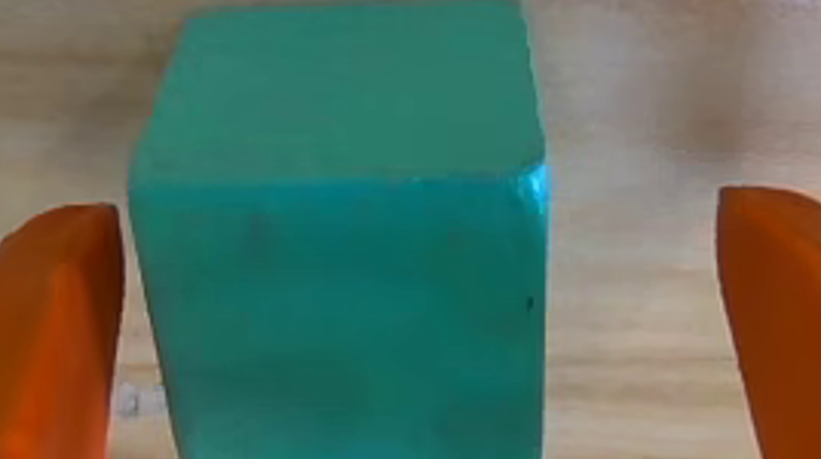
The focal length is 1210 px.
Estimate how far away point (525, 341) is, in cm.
12.1
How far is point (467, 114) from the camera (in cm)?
12.1
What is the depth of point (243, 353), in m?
0.123
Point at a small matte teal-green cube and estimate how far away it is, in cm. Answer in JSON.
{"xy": [338, 166], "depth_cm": 11.4}
